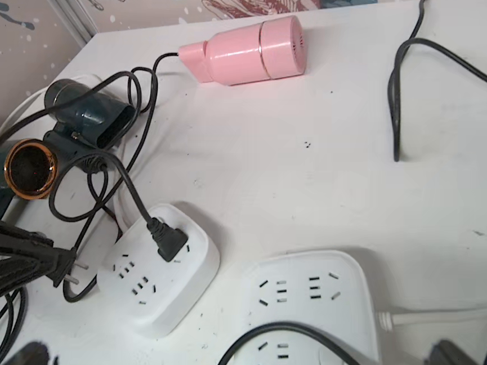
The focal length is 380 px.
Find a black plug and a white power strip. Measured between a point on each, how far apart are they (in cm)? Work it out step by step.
Black plug: pixel (168, 238), depth ≈ 34.4 cm
White power strip: pixel (153, 290), depth ≈ 32.8 cm
Gap across the image ≈ 4.0 cm
Depth gap = 34.4 - 32.8 = 1.6 cm
Total distance = √(gap across the image² + depth gap²) = √(4.0² + 1.6²) = 4.3 cm
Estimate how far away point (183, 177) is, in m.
0.443
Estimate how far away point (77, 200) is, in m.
0.488
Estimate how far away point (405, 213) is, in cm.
31.9
